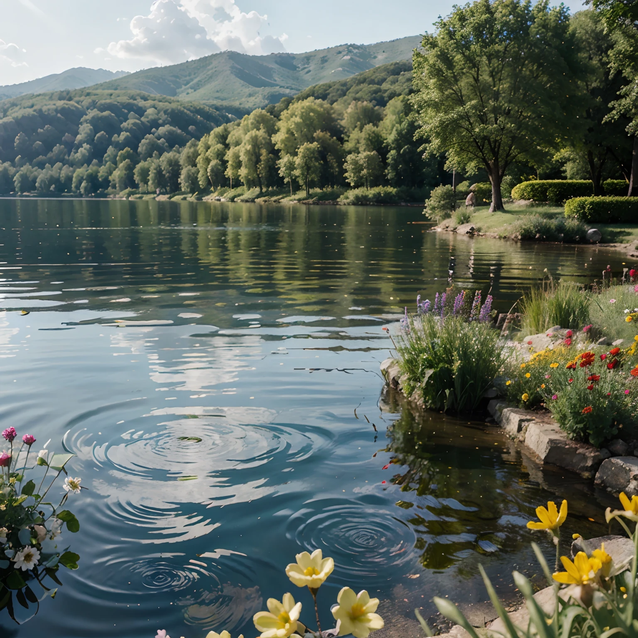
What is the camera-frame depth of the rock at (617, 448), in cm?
601.2
